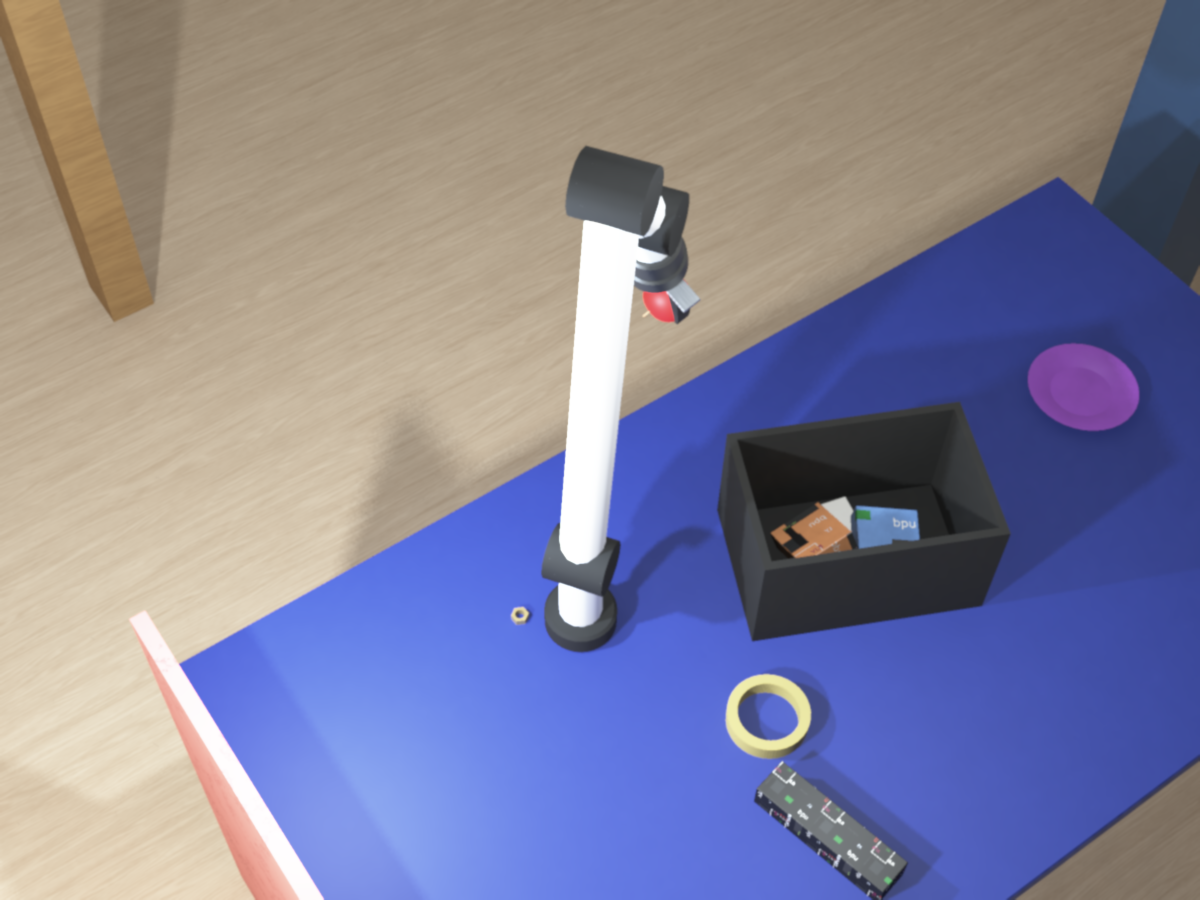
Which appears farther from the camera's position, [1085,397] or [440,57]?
[440,57]

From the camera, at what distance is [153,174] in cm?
346.5

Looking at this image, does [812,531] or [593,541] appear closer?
[593,541]

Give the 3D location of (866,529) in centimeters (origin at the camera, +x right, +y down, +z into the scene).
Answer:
(33.6, 10.0, 208.6)

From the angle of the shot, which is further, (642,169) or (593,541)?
(593,541)

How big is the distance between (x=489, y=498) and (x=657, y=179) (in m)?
0.729

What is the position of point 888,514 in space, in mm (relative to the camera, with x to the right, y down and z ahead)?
(367, 82, 2101)

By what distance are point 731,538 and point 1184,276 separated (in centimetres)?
154.8

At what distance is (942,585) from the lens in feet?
6.673

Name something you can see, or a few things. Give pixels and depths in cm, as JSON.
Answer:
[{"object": "plate", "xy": [1083, 387], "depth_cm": 230.1}]

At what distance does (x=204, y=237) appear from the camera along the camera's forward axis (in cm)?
336.3

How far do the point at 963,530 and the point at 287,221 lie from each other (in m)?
1.794

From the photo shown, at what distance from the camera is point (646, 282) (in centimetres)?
183.3

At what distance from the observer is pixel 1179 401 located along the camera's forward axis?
7.527ft

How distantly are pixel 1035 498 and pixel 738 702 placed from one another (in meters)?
0.520

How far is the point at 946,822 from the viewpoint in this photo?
1.927 meters

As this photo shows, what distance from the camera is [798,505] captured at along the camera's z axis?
2.181 m

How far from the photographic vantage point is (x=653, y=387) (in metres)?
3.153
